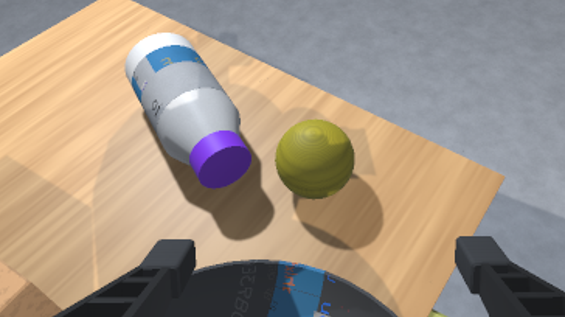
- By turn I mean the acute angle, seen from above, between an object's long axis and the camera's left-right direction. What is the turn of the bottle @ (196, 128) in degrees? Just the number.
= 61
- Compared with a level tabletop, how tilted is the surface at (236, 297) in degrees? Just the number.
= 45
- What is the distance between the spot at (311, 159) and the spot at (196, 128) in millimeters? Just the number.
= 65
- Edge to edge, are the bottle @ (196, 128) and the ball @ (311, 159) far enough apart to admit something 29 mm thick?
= no
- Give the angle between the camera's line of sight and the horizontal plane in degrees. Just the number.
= 51
